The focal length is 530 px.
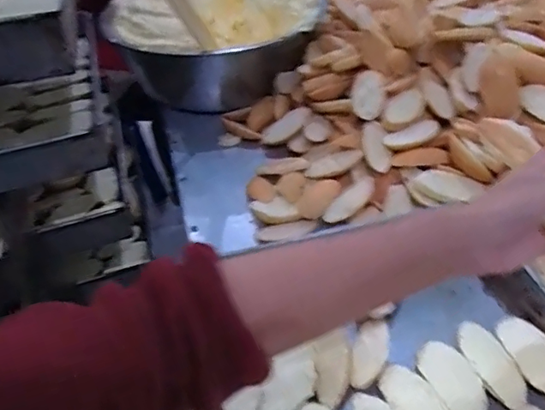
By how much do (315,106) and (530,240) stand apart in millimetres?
448

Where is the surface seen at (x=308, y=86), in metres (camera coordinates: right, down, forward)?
(0.054, -0.182, 0.795)

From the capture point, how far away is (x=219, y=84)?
0.841m

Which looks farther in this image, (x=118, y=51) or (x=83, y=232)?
(x=118, y=51)

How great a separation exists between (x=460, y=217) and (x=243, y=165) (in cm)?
44.8

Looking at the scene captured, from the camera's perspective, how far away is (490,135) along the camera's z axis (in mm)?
610

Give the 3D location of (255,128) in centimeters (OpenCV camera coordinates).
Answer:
(-2.7, -12.3, 83.6)

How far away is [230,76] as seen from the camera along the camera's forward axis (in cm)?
83.4

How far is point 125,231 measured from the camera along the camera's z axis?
2.107 ft

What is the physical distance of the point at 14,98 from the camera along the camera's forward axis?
645mm

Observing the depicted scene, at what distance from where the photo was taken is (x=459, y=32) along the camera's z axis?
2.415 feet

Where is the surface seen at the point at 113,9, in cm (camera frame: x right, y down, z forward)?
(-27.7, -34.2, 90.8)

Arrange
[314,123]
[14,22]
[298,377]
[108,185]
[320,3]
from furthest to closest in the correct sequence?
1. [320,3]
2. [314,123]
3. [108,185]
4. [298,377]
5. [14,22]

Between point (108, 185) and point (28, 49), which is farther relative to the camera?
point (108, 185)

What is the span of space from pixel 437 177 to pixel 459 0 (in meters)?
0.591

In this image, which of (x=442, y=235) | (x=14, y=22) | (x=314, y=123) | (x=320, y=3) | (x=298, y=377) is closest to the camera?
(x=442, y=235)

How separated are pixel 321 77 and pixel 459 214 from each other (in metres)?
0.450

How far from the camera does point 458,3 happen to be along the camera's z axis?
3.501 feet

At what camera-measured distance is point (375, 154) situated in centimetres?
67.4

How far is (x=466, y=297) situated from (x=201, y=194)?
0.376 metres

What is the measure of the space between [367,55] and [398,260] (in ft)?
1.591

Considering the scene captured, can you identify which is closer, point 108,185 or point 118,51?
point 108,185

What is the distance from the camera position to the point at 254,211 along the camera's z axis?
0.673 metres
